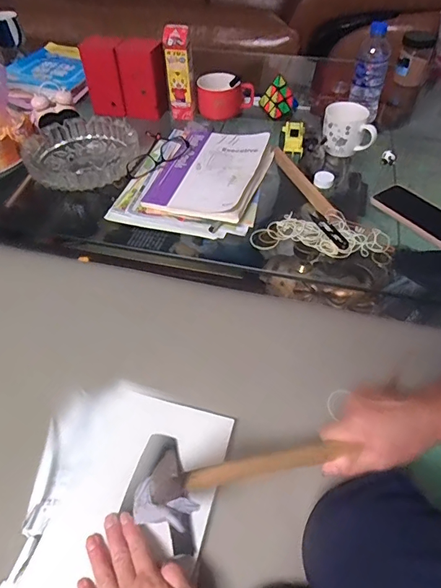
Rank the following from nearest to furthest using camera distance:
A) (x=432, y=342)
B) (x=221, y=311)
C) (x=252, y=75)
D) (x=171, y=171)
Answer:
1. (x=432, y=342)
2. (x=221, y=311)
3. (x=171, y=171)
4. (x=252, y=75)

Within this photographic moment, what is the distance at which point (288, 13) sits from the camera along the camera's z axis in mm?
1993

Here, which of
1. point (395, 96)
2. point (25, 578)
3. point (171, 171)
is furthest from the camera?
point (395, 96)

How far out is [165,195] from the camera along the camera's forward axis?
736mm

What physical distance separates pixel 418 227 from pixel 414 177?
0.853 meters

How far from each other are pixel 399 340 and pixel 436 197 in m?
1.035

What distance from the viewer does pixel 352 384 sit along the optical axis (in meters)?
0.563

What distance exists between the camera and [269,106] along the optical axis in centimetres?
98.3

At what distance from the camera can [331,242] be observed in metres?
0.667

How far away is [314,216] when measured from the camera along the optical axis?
716 millimetres

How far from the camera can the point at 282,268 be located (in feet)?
2.804

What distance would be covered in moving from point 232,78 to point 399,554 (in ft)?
2.906

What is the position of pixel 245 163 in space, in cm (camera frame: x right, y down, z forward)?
(4.5, -23.7, 76.4)

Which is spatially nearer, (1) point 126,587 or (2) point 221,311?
(1) point 126,587

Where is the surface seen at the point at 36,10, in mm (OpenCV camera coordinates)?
(-826, -1273, 1892)

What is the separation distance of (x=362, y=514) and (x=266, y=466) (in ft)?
0.360

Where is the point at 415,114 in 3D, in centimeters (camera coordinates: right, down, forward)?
(76.0, -70.0, 164.2)

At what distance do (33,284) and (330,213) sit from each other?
53.3cm

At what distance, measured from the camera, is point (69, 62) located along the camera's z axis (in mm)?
1166

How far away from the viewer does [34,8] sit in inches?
74.83

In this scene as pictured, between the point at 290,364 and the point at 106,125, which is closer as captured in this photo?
the point at 290,364

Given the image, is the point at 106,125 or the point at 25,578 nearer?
the point at 25,578

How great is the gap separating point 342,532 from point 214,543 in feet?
0.439
